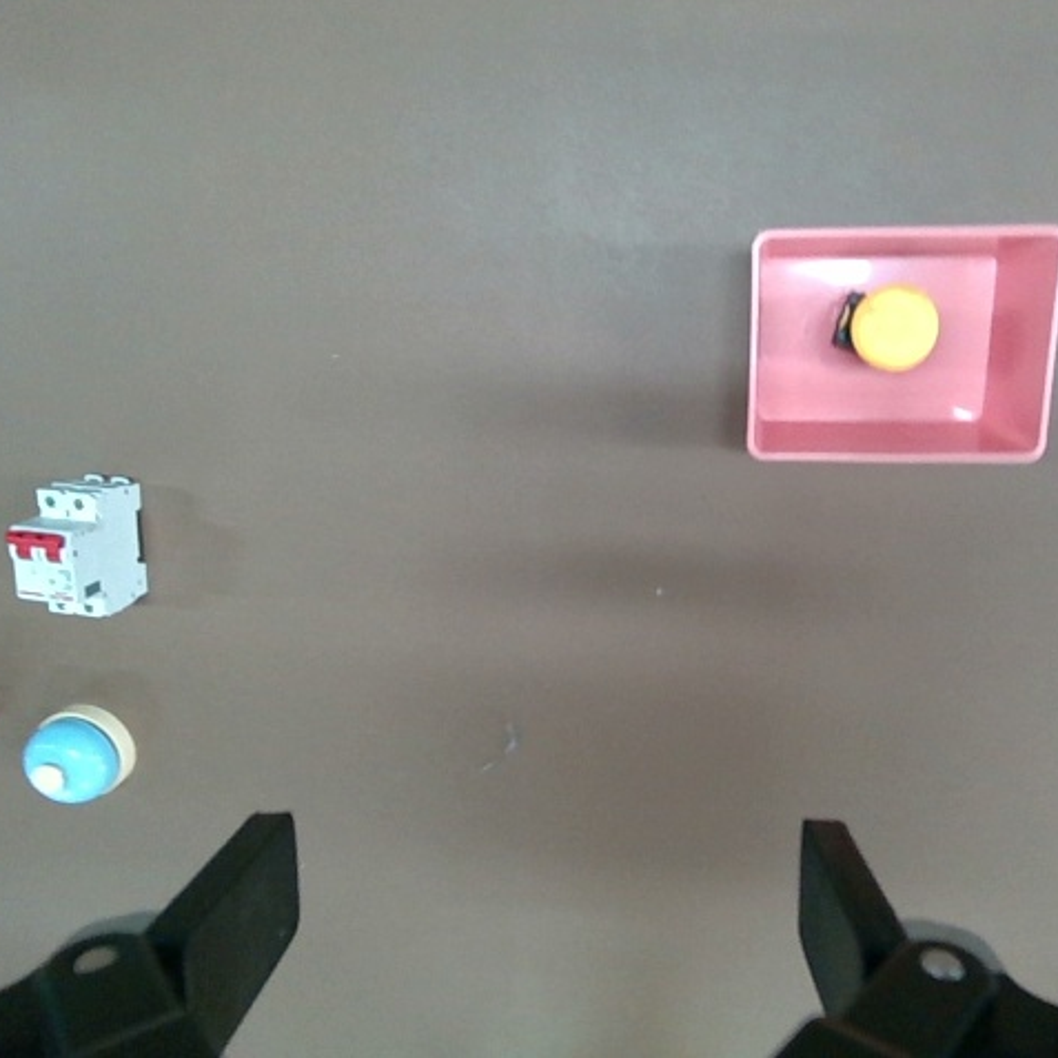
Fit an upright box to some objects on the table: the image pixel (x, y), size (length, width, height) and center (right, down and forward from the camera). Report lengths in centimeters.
- white circuit breaker: [80, 555], [7.9, 4.1, 7.0], [-26.5, 0.9, 54.1] cm
- blue and white cap: [78, 755], [5.5, 5.5, 3.7], [-29.9, 15.1, 60.3] cm

